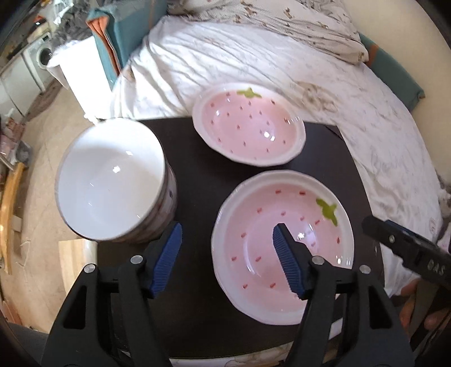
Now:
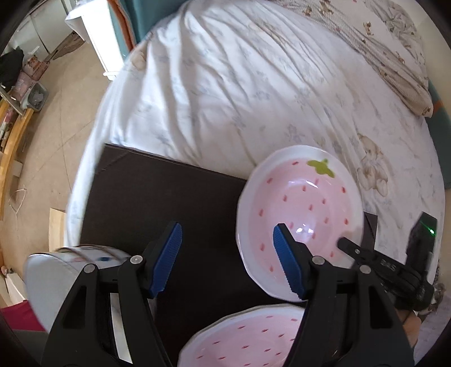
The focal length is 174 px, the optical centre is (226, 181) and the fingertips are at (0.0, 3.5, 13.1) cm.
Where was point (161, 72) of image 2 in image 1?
[147, 78]
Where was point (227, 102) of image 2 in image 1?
[195, 85]
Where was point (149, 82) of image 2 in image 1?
[140, 85]
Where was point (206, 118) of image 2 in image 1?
[185, 93]
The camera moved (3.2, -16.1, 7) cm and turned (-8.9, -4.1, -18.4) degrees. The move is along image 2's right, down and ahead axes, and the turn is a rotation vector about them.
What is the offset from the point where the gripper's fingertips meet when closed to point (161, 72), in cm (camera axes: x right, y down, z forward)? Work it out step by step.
Same point in image 1: (147, 78)
Lens distortion: too large to triangulate
Depth by eye ≈ 22.4 cm
Right of the camera ≈ -10.3 cm
Down from the camera ≈ -17.3 cm
From the fingertips = (right, down, depth) - fingertips = (-10.3, -17.3, 22.4) - (0.0, 3.5, 13.1) = (-10.3, -20.8, 9.3) cm
If I closed now, would that point be between the fingertips? no
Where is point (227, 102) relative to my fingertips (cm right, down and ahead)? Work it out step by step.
Same point in image 1: (195, 85)
Lens distortion: too large to triangulate
Depth by eye ≈ 24.0 cm
Right of the camera ≈ 0.1 cm
Down from the camera ≈ -11.7 cm
From the fingertips = (right, down, depth) - fingertips = (0.1, -11.7, 24.0) - (0.0, 3.5, 13.1) = (0.1, -15.2, 10.9) cm
If I closed now, would that point be between the fingertips? no
